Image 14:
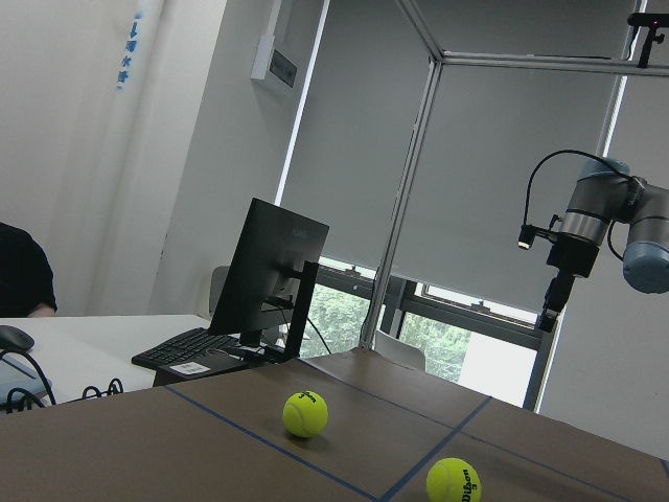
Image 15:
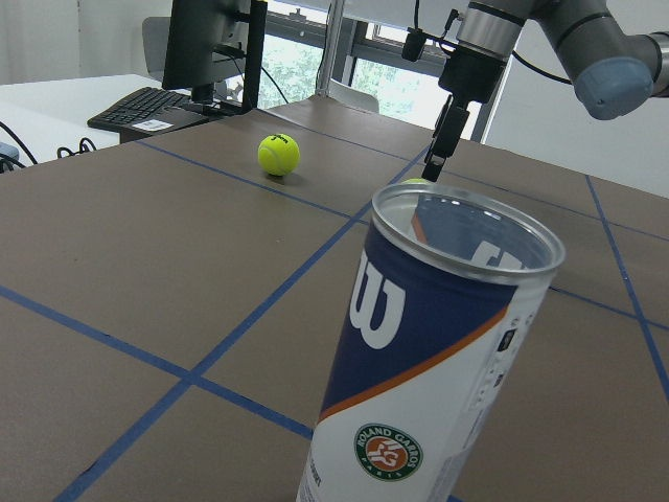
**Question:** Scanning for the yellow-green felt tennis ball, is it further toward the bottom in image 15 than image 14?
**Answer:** No

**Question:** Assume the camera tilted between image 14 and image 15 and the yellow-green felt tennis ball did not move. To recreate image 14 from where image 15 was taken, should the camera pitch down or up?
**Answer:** Up

